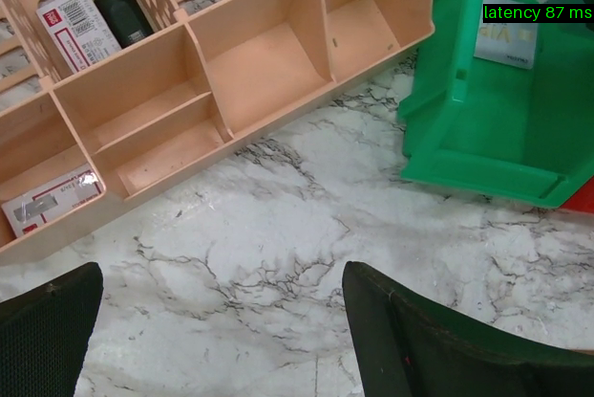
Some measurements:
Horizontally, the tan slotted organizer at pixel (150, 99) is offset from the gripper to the left.
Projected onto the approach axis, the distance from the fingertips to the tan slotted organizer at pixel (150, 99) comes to 173 mm.
